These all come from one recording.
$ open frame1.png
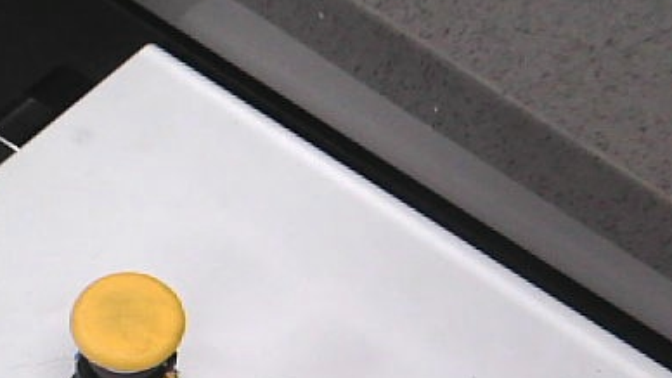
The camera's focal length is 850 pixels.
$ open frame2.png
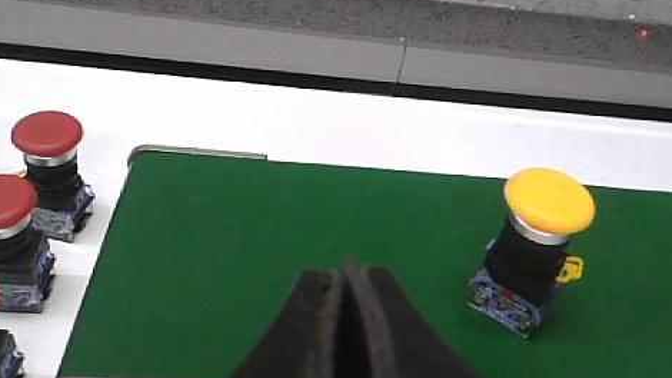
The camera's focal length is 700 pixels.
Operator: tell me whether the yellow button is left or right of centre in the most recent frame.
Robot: right
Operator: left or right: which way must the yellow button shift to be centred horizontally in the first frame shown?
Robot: right
